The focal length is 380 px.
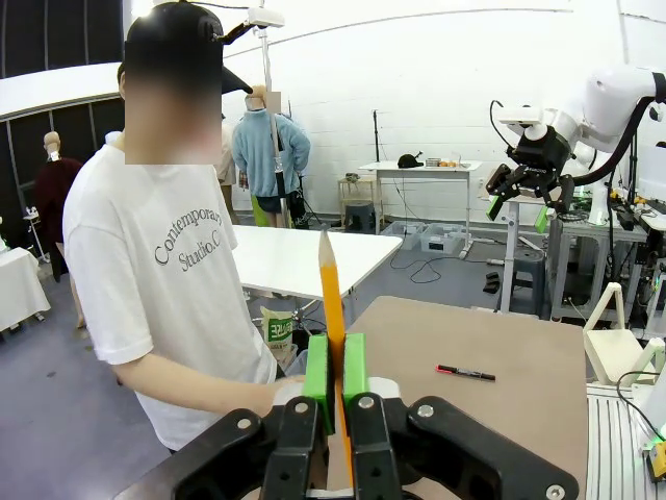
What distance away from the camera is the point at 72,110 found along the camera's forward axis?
4886 millimetres

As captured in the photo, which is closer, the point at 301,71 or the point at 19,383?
the point at 19,383

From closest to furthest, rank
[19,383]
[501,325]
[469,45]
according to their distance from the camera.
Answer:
[501,325]
[19,383]
[469,45]

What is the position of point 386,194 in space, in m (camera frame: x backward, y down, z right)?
(-4.520, -0.789, 0.609)

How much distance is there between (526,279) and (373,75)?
9.399 ft

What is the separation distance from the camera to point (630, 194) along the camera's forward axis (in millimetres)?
2110

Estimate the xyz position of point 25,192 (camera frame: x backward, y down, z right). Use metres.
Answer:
(-4.331, -1.030, -4.771)

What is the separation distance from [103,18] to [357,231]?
587.6 centimetres

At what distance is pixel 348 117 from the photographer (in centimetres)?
442.3

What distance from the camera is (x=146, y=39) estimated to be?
1.442ft

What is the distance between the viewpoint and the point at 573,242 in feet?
8.595

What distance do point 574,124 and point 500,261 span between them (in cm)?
307.6

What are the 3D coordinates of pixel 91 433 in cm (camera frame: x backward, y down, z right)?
(-172.1, 102.3, -144.0)

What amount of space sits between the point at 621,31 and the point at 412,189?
3.107m

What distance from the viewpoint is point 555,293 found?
2.217 metres

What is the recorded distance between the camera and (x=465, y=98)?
12.053 ft

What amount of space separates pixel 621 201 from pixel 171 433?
118.54 inches

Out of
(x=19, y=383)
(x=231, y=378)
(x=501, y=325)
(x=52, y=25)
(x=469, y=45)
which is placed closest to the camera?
(x=231, y=378)

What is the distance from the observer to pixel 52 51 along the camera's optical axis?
13.604 ft

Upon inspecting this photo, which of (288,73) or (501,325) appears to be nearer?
(501,325)

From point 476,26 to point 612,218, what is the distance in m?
2.674

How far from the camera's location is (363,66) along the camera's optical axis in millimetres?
4077

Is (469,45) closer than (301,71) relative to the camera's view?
Yes
